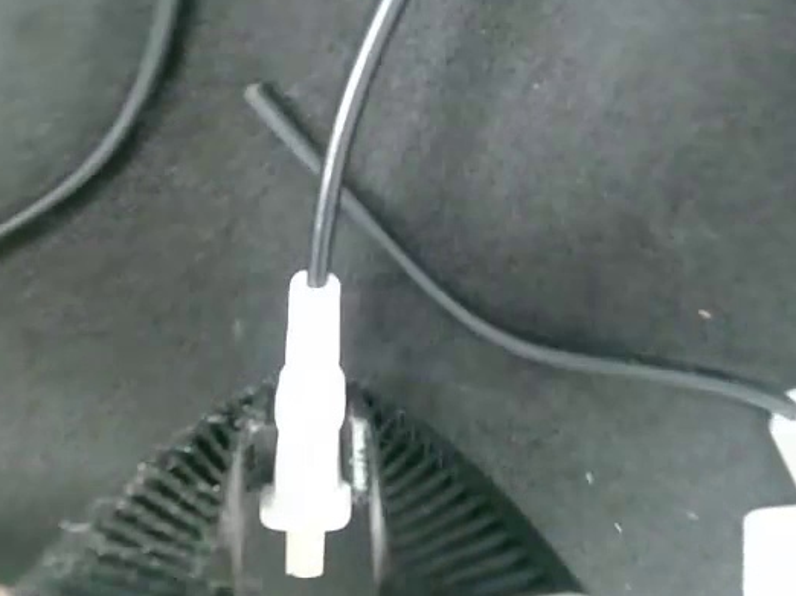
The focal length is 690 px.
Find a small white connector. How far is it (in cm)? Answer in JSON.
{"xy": [307, 497], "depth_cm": 12.1}
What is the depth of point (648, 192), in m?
0.13
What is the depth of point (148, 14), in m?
0.12
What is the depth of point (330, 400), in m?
0.12
